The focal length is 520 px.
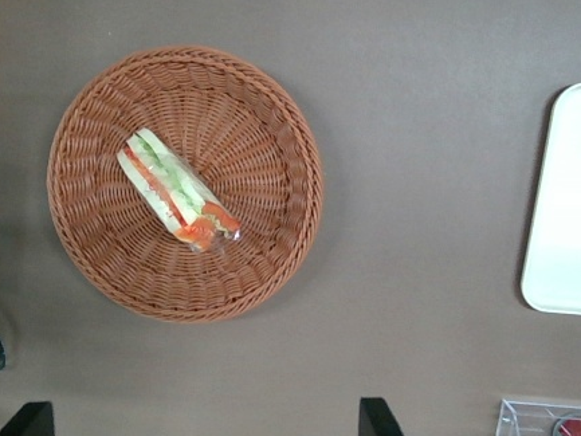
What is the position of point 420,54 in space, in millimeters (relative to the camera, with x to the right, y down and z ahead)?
(144, -182, 584)

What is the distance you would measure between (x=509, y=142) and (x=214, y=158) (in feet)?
1.104

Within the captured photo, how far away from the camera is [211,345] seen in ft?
2.087

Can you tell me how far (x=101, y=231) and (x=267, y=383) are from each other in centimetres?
27.3

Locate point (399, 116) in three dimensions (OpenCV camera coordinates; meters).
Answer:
(0.123, -0.115, 0.594)

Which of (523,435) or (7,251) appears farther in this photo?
(523,435)

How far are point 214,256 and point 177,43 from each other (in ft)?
0.800

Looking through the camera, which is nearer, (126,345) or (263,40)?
(263,40)

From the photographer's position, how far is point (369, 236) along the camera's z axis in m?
0.616

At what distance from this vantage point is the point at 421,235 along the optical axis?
2.022 feet

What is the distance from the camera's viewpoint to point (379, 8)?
1.891 ft

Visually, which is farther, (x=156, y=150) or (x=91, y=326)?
(x=91, y=326)

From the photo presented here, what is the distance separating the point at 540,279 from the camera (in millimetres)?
622

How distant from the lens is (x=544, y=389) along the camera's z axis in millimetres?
648

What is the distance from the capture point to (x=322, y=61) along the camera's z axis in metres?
0.584

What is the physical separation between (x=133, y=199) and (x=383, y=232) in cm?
29.3

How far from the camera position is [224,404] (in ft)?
2.127

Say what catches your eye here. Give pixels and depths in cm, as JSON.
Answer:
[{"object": "sandwich", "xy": [176, 188], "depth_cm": 50.3}, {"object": "basket", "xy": [269, 129], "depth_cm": 57.9}]
